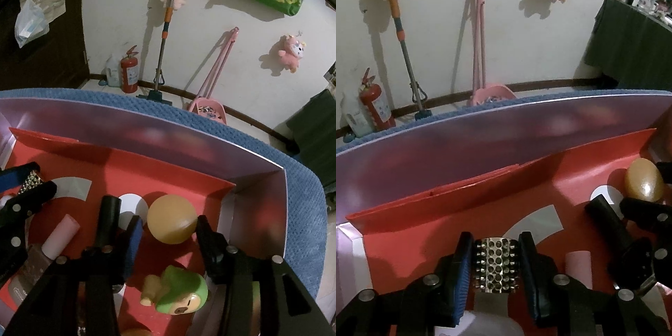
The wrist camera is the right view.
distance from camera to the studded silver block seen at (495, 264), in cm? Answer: About 10.0 centimeters.
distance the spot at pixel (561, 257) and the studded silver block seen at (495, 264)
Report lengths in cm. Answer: About 5.2 centimeters.
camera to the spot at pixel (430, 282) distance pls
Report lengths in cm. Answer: About 7.2 centimeters.
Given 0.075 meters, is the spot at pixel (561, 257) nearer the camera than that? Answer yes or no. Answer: No.
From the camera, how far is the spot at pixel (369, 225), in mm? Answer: About 116 millimeters.
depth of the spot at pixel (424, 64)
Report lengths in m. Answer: About 0.997 meters.
